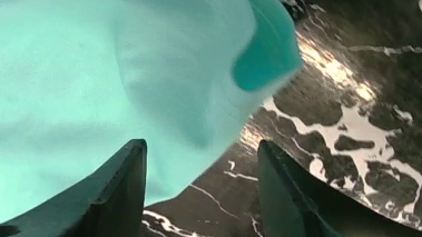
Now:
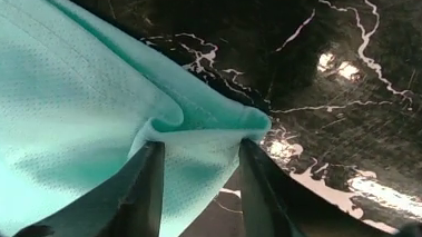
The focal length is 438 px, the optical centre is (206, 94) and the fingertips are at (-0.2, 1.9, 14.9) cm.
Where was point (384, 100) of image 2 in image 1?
out of view
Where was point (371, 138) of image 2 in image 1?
[414, 82]
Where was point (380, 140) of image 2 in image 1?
[421, 85]
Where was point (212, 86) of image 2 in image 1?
[297, 18]
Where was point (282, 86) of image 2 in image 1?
[352, 25]
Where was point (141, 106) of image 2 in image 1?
[239, 25]
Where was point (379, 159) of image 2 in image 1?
[417, 102]
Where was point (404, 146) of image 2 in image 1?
out of view
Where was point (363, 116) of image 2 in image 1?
[412, 61]
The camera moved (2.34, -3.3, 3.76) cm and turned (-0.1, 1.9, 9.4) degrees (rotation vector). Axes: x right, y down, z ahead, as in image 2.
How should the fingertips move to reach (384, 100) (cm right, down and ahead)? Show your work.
Match in image 1: out of view, so can't triangulate
Depth ≈ 13.2 cm
Right of the camera = (x - centre x) · depth / focal length = (384 - 206) · 13.2 / 438 = 5.4 cm
Down from the camera = (y - centre y) · depth / focal length = (100 - 94) · 13.2 / 438 = 0.2 cm
From the fingertips = (right, down, depth) - fingertips = (5.4, 0.2, 13.2) - (-0.2, 1.9, 14.9) = (5.6, -1.7, -1.7) cm
If I closed now, would that point be between the fingertips? no
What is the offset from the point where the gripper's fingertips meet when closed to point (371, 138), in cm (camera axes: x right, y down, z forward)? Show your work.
Match in image 1: (414, 82)
Lens distortion: small
Corrected for the turn = (414, 82) rotated by (0.1, -1.9, -9.4) degrees = (392, 49)
Parallax in y = 49 - 138 = -89 px
Pixels from centre = 49 - 94 = -45 px
Depth = (focal length · move down - pixels from centre · move ahead) / parallax = (438 · (-3.3) - (-45) · 3.76) / (-89) = (-1445.4 - (-169.2)) / (-89) = -1276.2 / (-89) = 14.3 cm
Right of the camera = (x - centre x) · depth / focal length = (371 - 206) · 14.3 / 438 = 5.4 cm
Down from the camera = (y - centre y) · depth / focal length = (138 - 94) · 14.3 / 438 = 1.4 cm
From the fingertips = (right, down, depth) - fingertips = (5.4, 1.4, 14.3) - (-0.2, 1.9, 14.9) = (5.6, -0.5, -0.6) cm
If I closed now, would that point be between the fingertips? no
